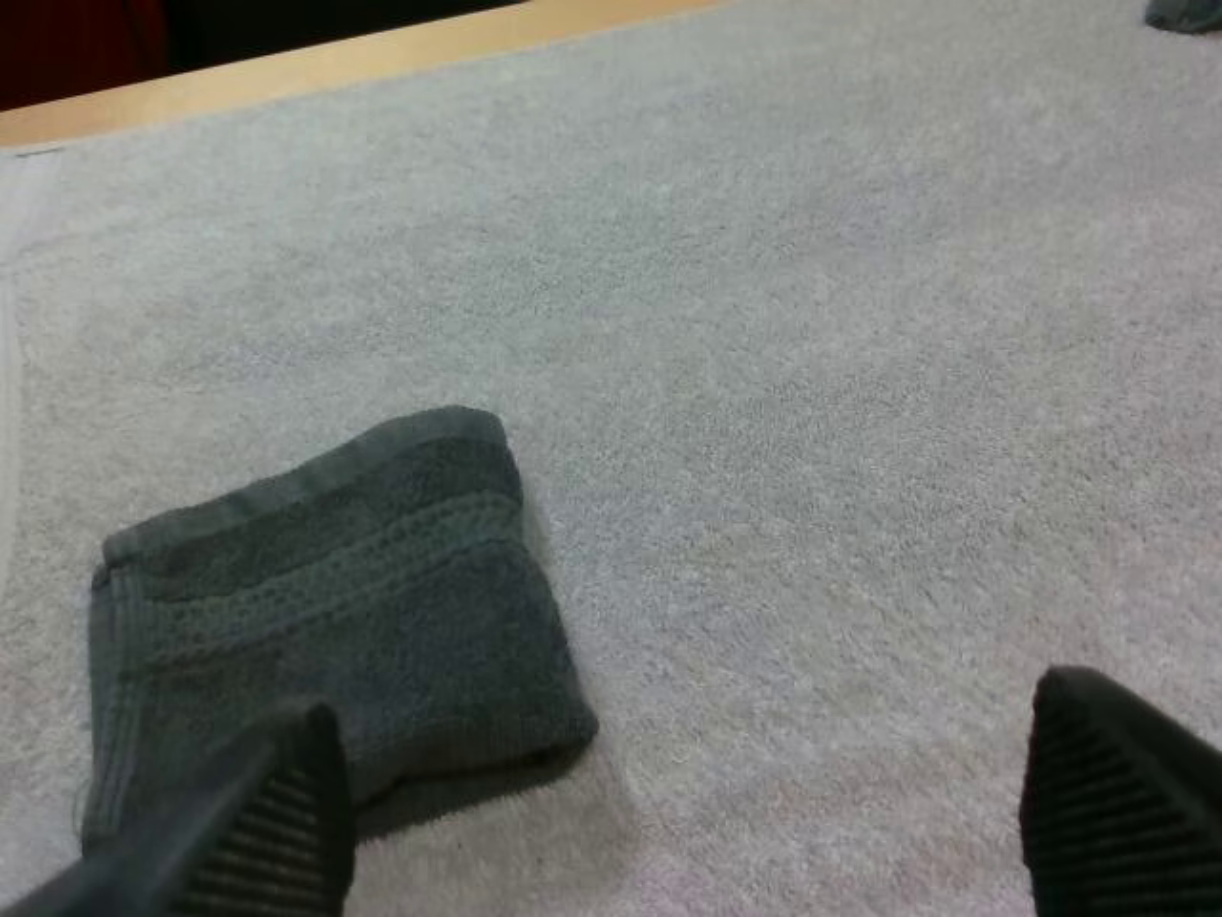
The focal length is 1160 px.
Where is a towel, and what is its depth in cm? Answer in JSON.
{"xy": [367, 581], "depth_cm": 36.6}
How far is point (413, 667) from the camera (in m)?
0.339
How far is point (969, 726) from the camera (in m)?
0.334
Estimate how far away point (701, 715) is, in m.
0.345
